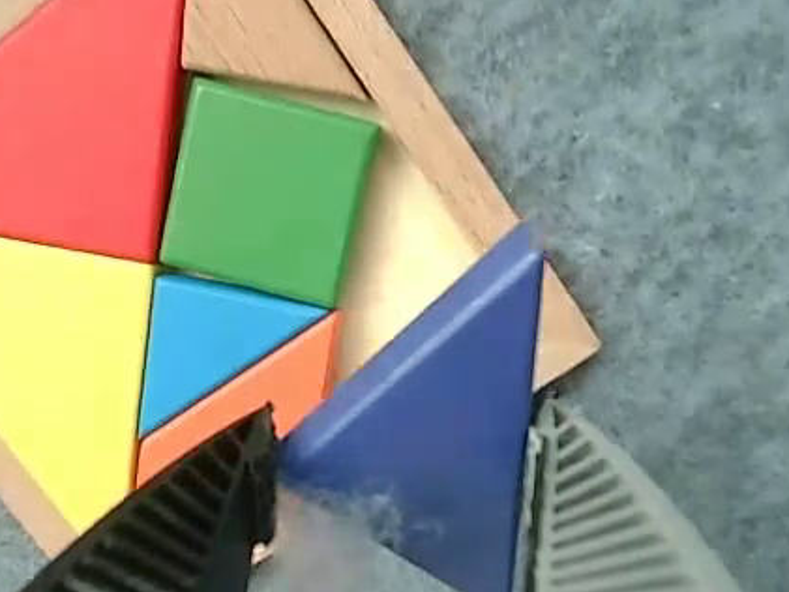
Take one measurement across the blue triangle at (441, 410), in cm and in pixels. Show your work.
Real size ≈ 2.9 cm
Opposite edges: (326, 399), (529, 420)
Apparent size = √((529 − 326)² + (420 − 399)²) = 204 px
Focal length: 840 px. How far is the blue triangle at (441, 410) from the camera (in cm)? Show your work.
Distance from the camera = focal length × real size ÷ apparent size = 840 × 2.9 ÷ 204 = 11.9 cm
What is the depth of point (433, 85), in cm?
15.9
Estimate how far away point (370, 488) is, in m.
0.121
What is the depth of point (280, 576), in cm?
18.5
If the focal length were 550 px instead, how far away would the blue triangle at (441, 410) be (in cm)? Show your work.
Distance from the camera = focal length × real size ÷ apparent size = 550 × 2.9 ÷ 204 = 7.8 cm
